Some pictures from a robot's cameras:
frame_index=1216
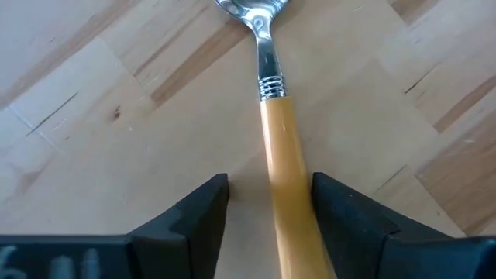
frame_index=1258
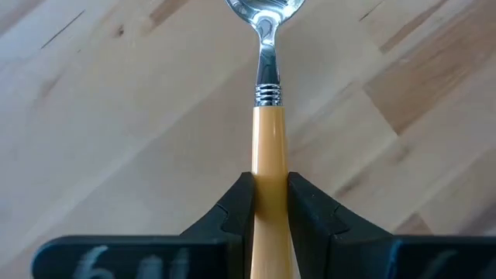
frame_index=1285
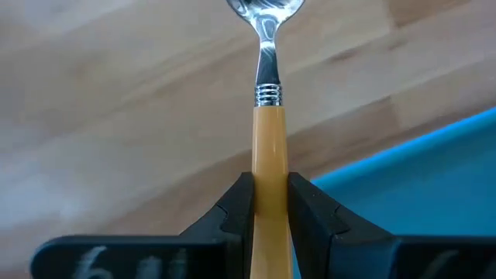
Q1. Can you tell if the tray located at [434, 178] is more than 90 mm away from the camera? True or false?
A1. True.

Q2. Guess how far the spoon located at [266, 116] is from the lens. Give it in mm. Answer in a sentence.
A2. The picture puts the spoon located at [266, 116] at a depth of 102 mm.

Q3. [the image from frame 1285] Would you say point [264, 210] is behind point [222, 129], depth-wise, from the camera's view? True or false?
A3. False.

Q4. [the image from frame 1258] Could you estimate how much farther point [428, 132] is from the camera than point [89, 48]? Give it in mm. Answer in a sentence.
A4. The depth of point [428, 132] minus the depth of point [89, 48] comes out to 22 mm.

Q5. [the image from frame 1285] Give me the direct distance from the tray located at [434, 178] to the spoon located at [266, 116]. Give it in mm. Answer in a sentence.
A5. A string stretched from the tray located at [434, 178] to the spoon located at [266, 116] would measure 176 mm.

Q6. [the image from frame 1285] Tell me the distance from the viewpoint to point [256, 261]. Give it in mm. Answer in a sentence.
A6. From where the picture was taken, point [256, 261] is about 94 mm away.

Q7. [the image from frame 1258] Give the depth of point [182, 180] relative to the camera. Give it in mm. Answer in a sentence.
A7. The camera is separated from point [182, 180] by 140 mm.

